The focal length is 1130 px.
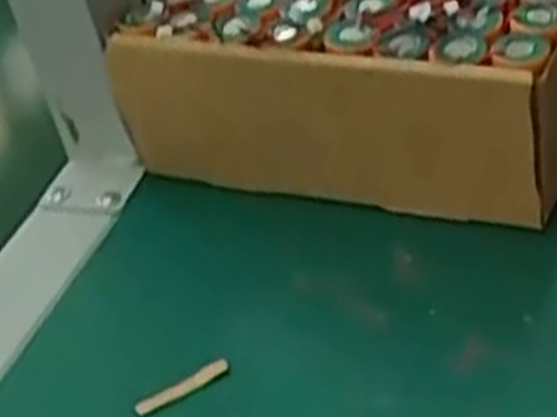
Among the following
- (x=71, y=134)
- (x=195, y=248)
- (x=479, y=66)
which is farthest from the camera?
(x=71, y=134)

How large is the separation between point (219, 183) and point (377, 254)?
0.287ft

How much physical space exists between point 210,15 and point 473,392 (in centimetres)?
19.0

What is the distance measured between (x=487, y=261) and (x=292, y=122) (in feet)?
0.312

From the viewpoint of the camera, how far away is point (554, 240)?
426 mm

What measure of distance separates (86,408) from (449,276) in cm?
14.0

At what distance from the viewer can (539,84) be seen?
0.391m

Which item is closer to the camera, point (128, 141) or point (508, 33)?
point (508, 33)

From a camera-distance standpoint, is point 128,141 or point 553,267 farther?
point 128,141

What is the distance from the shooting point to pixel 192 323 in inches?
16.79

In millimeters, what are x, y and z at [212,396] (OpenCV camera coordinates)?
(-23, 66, 402)

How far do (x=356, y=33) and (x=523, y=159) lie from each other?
8.0 centimetres

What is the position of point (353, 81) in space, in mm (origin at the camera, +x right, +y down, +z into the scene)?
(28, -47, 420)

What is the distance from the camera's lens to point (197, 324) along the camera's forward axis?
0.425 m

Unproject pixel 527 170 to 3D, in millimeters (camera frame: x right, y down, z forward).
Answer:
(93, -14, 417)

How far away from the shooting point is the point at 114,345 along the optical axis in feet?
1.385

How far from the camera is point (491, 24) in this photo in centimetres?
42.3

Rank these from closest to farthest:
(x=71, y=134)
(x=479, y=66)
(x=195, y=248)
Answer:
(x=479, y=66)
(x=195, y=248)
(x=71, y=134)

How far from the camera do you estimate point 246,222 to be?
1.563ft

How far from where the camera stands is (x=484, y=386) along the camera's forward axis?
38.5 centimetres

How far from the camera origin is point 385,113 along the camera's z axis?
42.5 cm

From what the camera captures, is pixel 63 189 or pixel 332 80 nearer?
pixel 332 80

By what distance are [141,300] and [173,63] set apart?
95mm
